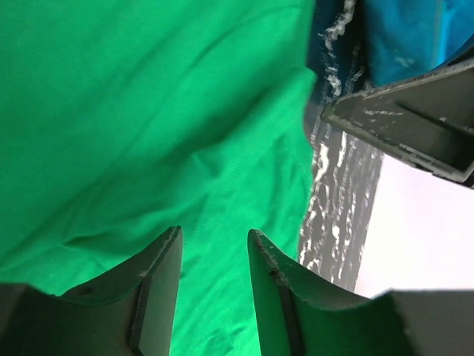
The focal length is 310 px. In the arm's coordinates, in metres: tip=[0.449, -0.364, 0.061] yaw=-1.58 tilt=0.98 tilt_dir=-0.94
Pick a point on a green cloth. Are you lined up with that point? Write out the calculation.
Green cloth: at (121, 121)
Where the gripper would land if it went straight down: (166, 217)
Error right in the image ≈ -0.022 m
Error up in the image ≈ 0.053 m
Image right, in the arm's axes = (cos(yaw), sin(yaw)) = (cos(-1.58), sin(-1.58)) = (-0.009, -1.000)
Image up, in the arm's axes = (-sin(yaw), cos(yaw)) = (1.000, -0.009)
Move = error right · image right + error up · image up = -0.022 · (-0.009, -1.000) + 0.053 · (1.000, -0.009) = (0.053, 0.022) m
New position = tip + move = (0.449, -0.364) + (0.053, 0.022) = (0.502, -0.342) m
Length of the move = √(0.053² + 0.022²) = 0.057 m
Lined up (within 0.02 m)? 0.057 ≥ 0.02, so no
